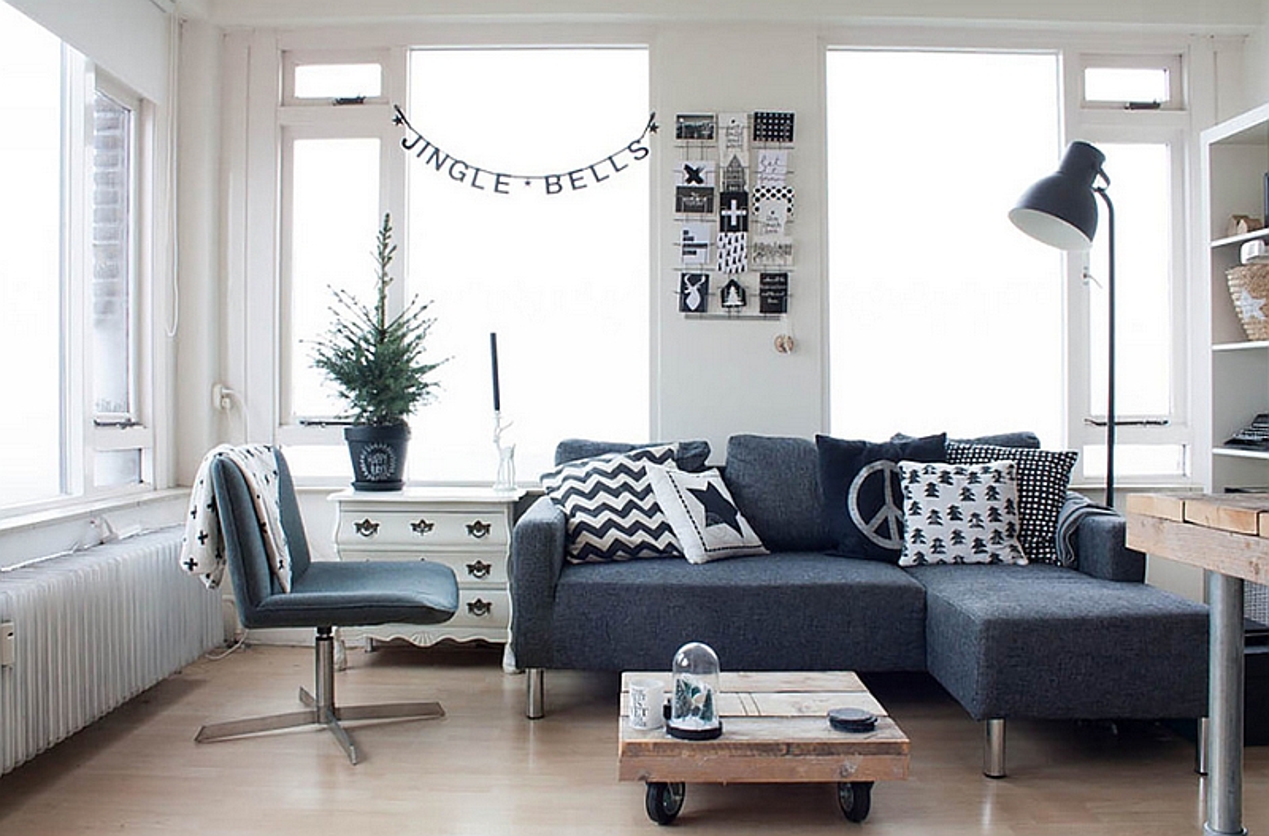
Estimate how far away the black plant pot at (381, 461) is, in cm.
368.6
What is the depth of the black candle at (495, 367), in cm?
378.9
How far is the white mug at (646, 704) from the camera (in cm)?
230.3
